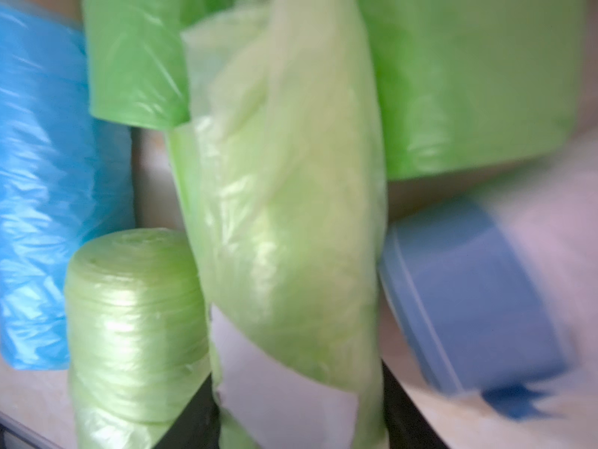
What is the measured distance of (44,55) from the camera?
0.229ft

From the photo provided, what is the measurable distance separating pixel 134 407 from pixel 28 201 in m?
0.072

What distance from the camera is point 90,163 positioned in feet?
0.274

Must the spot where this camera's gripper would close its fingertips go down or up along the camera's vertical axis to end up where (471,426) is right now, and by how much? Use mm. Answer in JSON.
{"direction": "down", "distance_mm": 23}

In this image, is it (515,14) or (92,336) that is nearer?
(515,14)

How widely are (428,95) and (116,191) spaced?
0.342 feet

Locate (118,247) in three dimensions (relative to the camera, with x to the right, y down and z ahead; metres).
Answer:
(-0.061, 0.007, 0.084)

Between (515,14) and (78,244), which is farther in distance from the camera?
(78,244)

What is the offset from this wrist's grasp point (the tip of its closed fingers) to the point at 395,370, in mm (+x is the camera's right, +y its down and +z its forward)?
(40, 4, 7)

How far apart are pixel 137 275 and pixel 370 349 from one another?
0.069m

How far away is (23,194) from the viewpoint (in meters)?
0.080

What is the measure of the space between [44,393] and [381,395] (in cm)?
25.2

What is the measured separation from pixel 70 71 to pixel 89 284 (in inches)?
2.30

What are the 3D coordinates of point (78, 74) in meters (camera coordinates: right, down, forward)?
(-0.065, -0.041, 0.073)

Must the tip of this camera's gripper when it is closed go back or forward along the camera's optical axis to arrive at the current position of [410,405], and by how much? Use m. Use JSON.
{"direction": "back", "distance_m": 0.026}

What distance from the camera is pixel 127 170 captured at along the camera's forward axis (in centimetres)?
9.7

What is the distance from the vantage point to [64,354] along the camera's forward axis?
97 mm

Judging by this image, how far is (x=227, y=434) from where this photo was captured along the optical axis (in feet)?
0.221

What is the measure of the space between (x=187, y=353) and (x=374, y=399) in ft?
0.191

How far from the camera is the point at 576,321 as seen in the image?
0.045 metres

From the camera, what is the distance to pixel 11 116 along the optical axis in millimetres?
73

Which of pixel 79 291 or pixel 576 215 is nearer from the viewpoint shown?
pixel 576 215

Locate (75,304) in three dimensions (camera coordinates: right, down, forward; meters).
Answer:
(-0.070, 0.023, 0.078)

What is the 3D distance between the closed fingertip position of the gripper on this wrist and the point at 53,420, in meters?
0.227

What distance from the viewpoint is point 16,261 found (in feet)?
0.281
